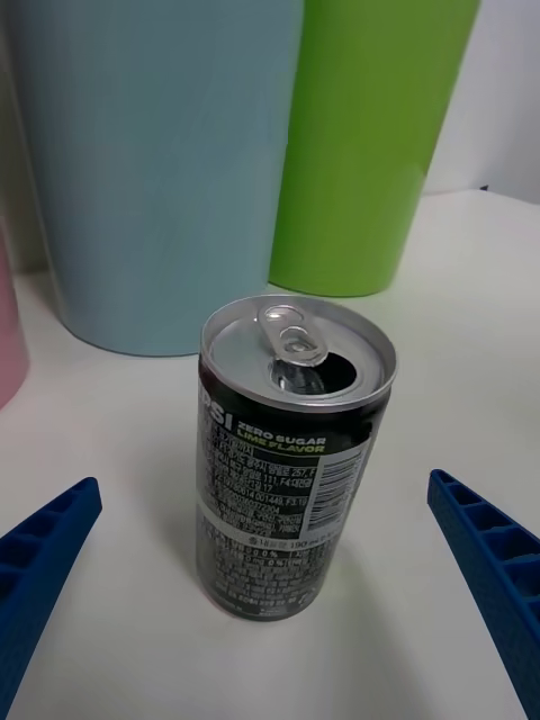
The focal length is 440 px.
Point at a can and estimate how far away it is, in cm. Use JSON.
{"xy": [295, 450], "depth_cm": 10.5}
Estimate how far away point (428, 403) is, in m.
0.27
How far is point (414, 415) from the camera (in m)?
0.26
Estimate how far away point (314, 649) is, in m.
0.15
